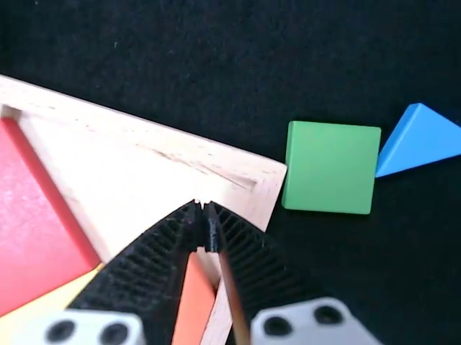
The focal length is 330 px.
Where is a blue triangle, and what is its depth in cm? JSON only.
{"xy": [418, 140], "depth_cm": 13.2}
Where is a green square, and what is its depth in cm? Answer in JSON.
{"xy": [330, 167], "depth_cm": 13.1}
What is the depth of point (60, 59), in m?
0.131
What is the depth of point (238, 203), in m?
0.139
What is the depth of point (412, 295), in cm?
14.8
